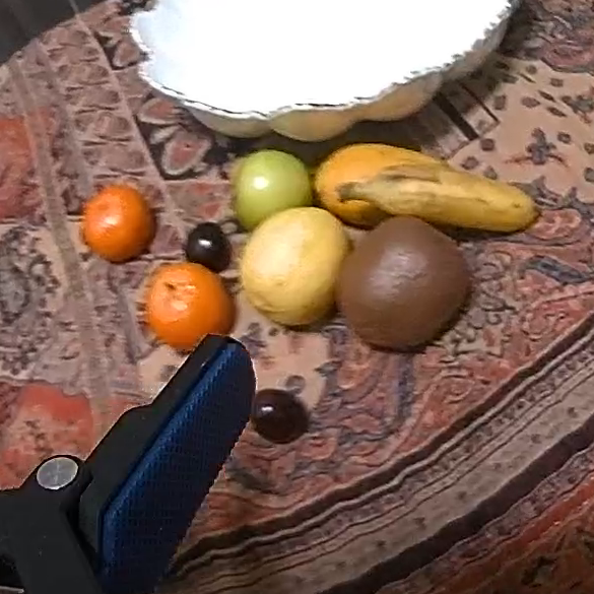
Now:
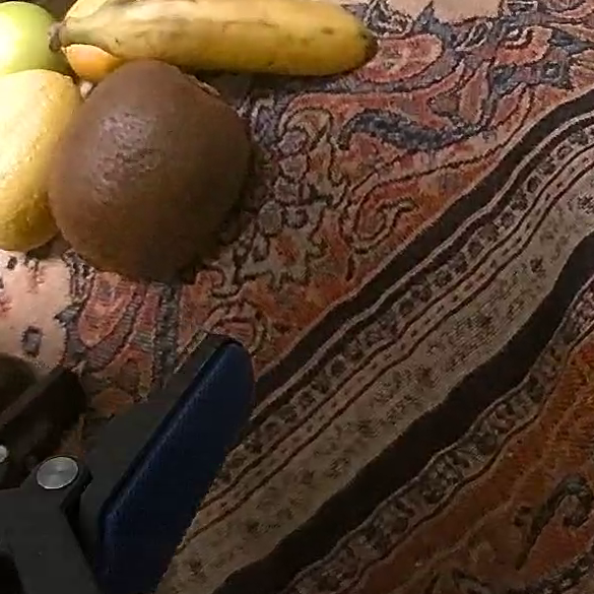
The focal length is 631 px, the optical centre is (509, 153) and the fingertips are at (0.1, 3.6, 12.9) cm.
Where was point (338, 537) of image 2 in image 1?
[514, 502]
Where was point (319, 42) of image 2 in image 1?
[510, 212]
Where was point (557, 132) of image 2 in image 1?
out of view
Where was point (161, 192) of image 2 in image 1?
[427, 299]
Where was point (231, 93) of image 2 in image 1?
[454, 240]
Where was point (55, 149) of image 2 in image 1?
[340, 265]
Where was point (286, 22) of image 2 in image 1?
[493, 200]
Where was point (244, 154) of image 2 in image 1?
[469, 280]
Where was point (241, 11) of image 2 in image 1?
[466, 191]
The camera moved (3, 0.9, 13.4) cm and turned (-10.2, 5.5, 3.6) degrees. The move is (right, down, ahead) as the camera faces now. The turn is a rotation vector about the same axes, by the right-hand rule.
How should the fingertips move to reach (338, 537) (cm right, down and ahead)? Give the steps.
Match in image 1: (514, 502)
Lens distortion: noticeable, but triangulation still works here
Corrected for the turn = (514, 502) rotated by (10.2, -5.5, -3.6) degrees = (472, 369)
Disparity in y = 369 − 537 = -168 px
Pixels from centre = 369 − 153 = 216 px
Depth = (focal length × move down − pixels from centre × move ahead) / disparity = (631 × 0.9 − 216 × 13.4) / (-168) = (567.9 − 2894.4) / (-168) = -2326.5 / (-168) = 13.8 cm
Right of the camera ≈ -4.5 cm
Down from the camera ≈ 10.0 cm
Offset = (right, down, depth) − fingertips = (-4.5, 10.0, 13.8) − (0.1, 3.6, 12.9) = (-4.6, 6.4, 0.9) cm
Between the fingers? no
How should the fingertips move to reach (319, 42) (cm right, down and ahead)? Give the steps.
Match in image 1: (510, 212)
Lens distortion: too large to triangulate
Depth ≈ 18.9 cm
Right of the camera ≈ -6.0 cm
Down from the camera ≈ -3.5 cm
Offset = (right, down, depth) − fingertips = (-6.0, -3.5, 18.9) − (0.1, 3.6, 12.9) = (-6.1, -7.1, 6.0) cm
Between the fingers? no
